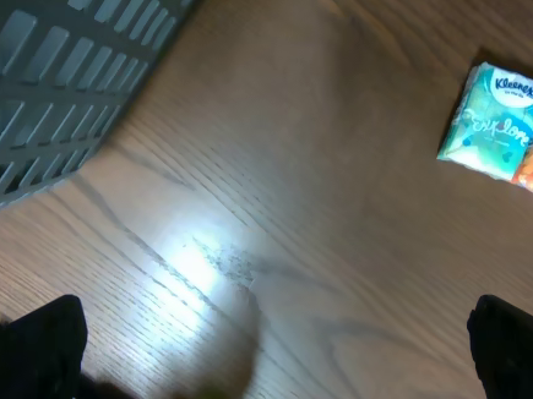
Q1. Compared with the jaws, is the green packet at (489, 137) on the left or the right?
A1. right

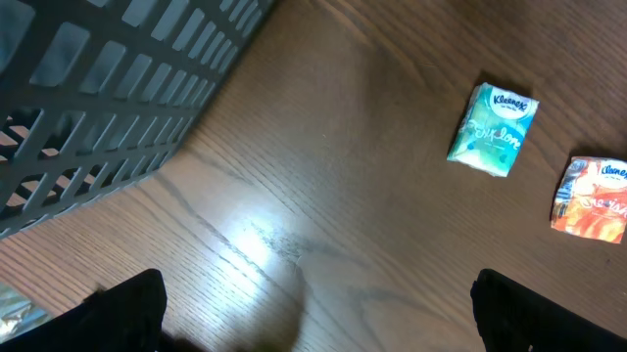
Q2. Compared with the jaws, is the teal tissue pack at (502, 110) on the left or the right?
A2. right

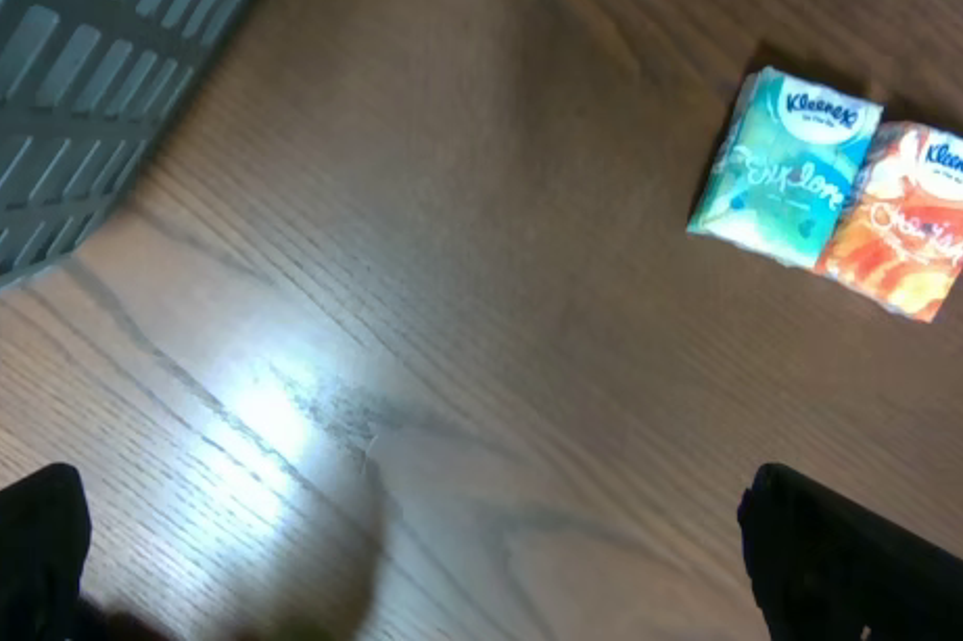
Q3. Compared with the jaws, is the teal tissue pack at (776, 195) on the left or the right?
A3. right

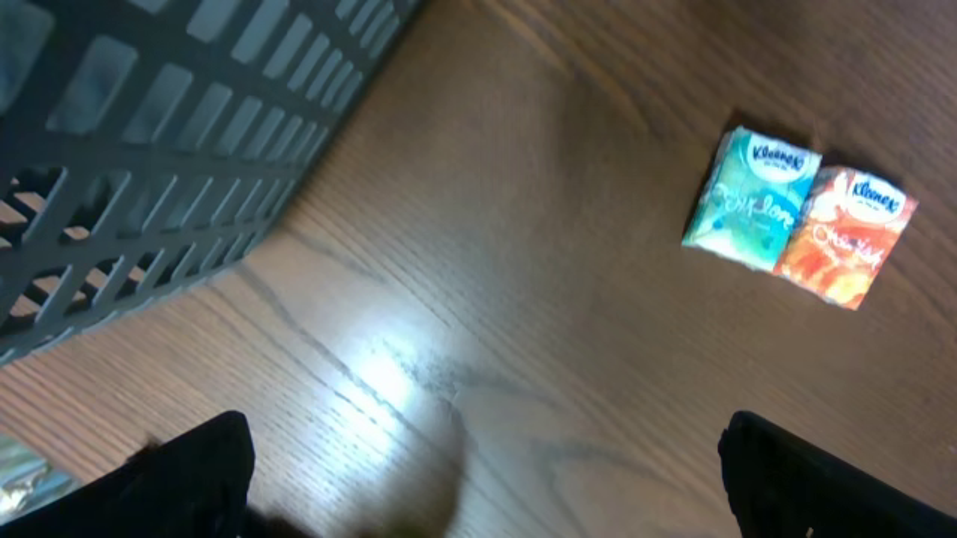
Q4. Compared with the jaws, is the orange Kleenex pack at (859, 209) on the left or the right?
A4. right

